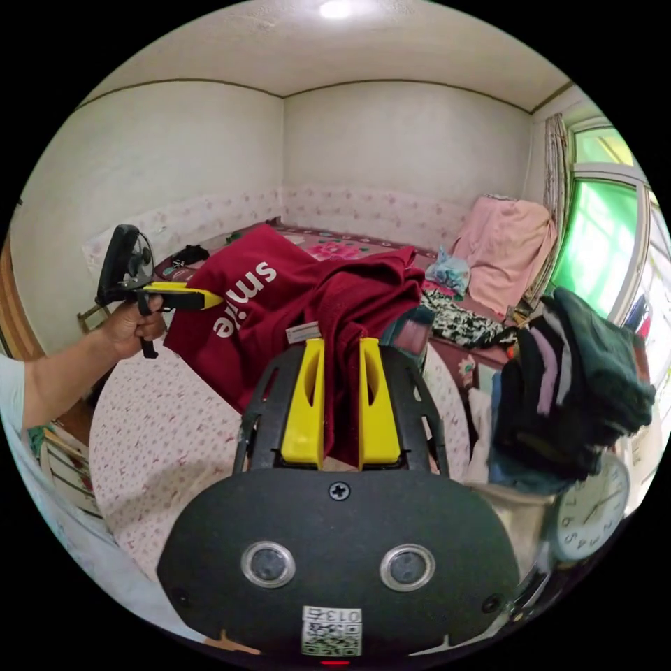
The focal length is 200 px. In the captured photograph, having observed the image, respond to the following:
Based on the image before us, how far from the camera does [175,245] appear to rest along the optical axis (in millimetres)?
1275

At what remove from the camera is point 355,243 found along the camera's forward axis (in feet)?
5.753

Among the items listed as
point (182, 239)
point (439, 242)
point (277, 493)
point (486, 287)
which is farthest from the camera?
point (439, 242)

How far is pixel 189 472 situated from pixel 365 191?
2.423 m

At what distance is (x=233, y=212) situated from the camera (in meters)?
1.655

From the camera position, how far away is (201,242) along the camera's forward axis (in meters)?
1.497

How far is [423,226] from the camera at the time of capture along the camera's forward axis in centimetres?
169.2

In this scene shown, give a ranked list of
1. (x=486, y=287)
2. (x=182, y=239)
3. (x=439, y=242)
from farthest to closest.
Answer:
(x=439, y=242), (x=182, y=239), (x=486, y=287)

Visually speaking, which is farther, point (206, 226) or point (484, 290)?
point (206, 226)

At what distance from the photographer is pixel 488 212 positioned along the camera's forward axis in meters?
0.973

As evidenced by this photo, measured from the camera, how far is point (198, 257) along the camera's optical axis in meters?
1.360

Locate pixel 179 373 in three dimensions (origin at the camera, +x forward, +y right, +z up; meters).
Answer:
(0.503, -0.503, -0.105)

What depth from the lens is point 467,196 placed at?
1.312 metres

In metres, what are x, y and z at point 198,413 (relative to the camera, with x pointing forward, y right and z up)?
(0.421, -0.366, -0.192)

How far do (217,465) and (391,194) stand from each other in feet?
7.674

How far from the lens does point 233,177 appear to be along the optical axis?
1424mm

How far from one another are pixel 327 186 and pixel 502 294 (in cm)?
205.3

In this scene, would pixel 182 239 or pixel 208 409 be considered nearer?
pixel 208 409

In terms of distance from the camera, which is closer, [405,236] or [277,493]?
[277,493]

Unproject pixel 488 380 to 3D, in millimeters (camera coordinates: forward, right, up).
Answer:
(493, 470, -123)

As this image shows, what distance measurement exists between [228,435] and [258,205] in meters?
2.434

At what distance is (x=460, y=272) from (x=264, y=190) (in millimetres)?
2273

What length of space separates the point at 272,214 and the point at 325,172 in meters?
0.850
